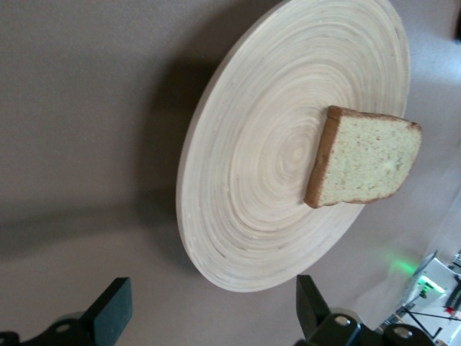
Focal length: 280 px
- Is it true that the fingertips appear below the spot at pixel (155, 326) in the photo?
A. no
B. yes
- A
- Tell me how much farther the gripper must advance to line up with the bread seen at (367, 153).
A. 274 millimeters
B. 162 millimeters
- B
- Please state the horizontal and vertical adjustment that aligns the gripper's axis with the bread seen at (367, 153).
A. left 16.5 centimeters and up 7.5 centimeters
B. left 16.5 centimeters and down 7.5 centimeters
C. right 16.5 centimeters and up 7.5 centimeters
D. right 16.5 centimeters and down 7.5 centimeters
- C
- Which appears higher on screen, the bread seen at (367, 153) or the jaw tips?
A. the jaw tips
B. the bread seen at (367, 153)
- B
